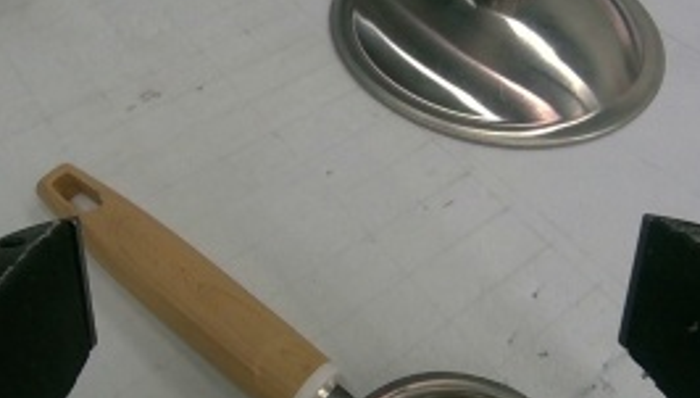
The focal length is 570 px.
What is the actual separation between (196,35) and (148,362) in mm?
153

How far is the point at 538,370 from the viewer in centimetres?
17.6

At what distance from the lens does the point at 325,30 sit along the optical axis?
0.265 meters

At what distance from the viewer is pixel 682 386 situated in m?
0.085

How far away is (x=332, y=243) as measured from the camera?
7.74 inches

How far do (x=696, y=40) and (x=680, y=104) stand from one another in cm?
4.6

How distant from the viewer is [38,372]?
0.068m

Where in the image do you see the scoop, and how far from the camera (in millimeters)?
(264, 346), 151 millimeters

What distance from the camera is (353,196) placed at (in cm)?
21.0

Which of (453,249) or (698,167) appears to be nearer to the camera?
(453,249)

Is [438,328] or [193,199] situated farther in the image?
[193,199]

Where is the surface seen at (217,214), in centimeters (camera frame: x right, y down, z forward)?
(-4.8, 0.6, 20.0)

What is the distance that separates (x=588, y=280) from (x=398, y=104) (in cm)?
9.6

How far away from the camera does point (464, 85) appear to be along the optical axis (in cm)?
24.0

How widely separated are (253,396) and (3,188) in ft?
0.417

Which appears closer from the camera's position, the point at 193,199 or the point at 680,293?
the point at 680,293

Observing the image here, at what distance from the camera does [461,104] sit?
23.5cm

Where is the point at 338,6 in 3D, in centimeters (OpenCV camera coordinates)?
(-0.6, -9.0, 27.2)
